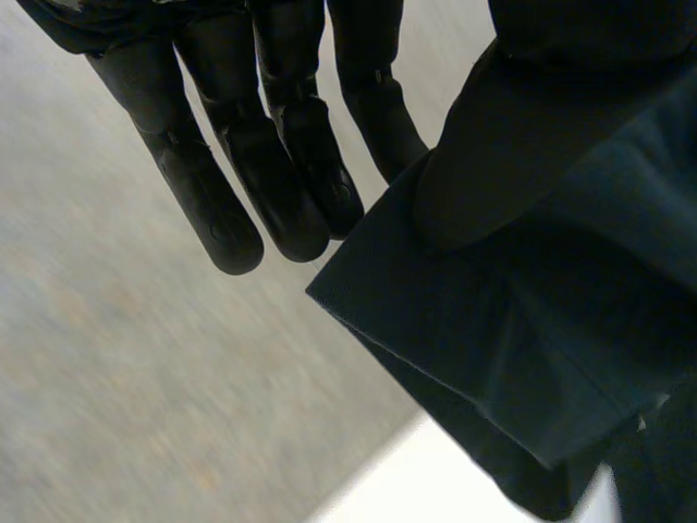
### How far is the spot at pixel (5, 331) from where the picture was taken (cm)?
53.0 cm

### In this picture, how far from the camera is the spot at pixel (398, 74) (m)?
0.709 m

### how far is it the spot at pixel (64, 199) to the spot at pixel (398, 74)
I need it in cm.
53.3 cm

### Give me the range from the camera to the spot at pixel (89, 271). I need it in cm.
56.1 cm

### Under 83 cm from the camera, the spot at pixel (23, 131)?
Yes

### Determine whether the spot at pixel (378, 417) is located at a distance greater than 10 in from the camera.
Yes

